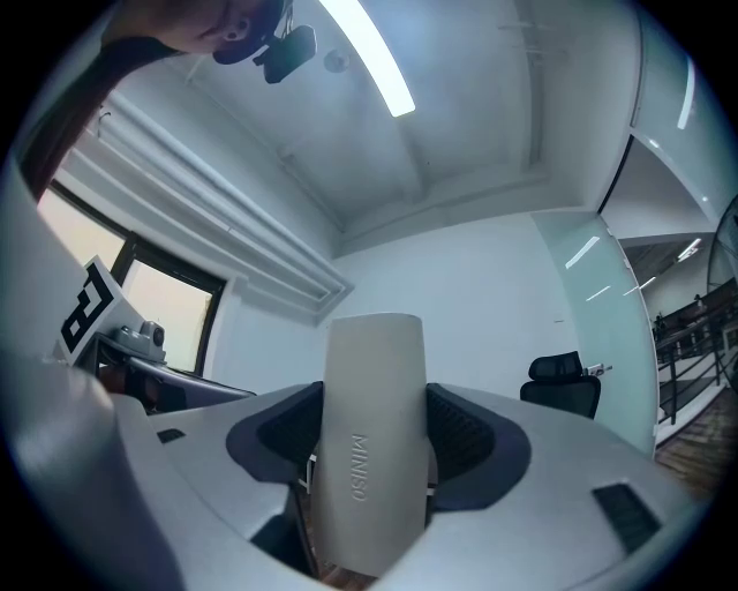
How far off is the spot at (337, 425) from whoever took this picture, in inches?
3.2 inches

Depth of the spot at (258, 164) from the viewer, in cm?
153.6 centimetres

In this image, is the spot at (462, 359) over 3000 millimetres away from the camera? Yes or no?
No

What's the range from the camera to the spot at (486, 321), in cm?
126.0 centimetres

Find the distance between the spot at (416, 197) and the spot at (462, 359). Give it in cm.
215.9 centimetres

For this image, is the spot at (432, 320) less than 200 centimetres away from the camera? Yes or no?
Yes

